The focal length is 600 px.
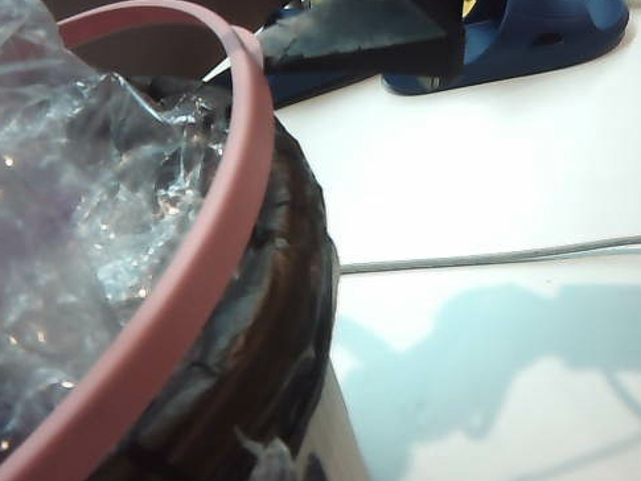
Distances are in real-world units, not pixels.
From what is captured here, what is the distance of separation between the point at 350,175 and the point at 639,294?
29.9 centimetres

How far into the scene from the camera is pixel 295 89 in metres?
0.740

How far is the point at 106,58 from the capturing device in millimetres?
686

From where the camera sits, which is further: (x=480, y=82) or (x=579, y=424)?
(x=480, y=82)

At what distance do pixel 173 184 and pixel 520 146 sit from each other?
0.463 metres

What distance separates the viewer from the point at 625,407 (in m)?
0.378

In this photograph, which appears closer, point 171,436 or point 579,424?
point 171,436

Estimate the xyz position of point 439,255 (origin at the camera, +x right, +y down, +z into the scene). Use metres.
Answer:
(0.103, 0.013, 0.513)

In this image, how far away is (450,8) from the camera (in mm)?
218

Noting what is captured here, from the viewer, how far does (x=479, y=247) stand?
0.507m

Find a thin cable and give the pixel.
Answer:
[554,249]

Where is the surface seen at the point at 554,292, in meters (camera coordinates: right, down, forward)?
(0.180, 0.040, 0.454)

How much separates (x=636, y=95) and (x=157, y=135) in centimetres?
54.6

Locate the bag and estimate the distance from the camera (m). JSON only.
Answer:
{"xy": [251, 368], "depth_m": 0.161}

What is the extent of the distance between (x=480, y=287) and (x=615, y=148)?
0.666ft

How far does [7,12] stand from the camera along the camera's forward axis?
0.186 meters

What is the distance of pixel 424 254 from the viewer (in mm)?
518

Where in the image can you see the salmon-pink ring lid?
[204,249]

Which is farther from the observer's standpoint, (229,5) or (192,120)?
(229,5)

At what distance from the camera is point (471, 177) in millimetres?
571
